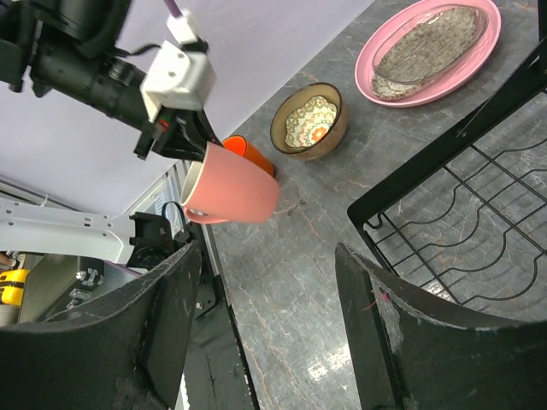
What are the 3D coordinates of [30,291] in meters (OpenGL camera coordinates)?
(-0.653, -0.233, -0.894)

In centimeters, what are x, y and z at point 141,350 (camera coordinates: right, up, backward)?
(-3.2, -3.6, -8.1)

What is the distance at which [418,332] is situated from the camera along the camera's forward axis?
0.067 meters

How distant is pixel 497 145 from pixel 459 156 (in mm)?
43

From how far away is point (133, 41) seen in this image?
0.616 metres

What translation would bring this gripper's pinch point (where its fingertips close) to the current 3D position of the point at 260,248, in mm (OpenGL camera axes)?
(-18, -51, -403)

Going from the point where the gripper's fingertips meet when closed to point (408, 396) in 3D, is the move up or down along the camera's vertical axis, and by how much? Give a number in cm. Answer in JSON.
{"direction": "down", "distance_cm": 2.2}

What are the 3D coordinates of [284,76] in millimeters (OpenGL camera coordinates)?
(26, 282, -726)

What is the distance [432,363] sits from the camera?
0.202 ft

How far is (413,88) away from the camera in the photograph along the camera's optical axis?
0.478 m

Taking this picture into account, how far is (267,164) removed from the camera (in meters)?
0.588

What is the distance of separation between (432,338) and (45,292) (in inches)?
39.14

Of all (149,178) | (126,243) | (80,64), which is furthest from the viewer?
(149,178)

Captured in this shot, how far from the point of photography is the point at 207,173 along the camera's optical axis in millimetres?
367

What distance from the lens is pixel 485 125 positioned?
0.369 m

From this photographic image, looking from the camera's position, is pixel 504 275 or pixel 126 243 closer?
pixel 504 275

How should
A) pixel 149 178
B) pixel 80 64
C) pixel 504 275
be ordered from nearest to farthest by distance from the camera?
pixel 80 64
pixel 504 275
pixel 149 178

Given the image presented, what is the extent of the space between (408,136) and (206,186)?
0.965ft

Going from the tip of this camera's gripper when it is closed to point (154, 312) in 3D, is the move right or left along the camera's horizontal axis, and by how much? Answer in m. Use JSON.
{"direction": "left", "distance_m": 0.030}

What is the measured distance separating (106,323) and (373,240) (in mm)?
404

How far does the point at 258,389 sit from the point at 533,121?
1.553ft

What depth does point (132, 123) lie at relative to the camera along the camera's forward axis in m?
0.341

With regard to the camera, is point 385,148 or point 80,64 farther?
point 385,148

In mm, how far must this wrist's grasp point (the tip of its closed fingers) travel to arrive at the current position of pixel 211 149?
256

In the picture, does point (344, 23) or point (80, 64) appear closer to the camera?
point (80, 64)

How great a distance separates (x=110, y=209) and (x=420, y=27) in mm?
797

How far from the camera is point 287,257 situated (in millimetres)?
512
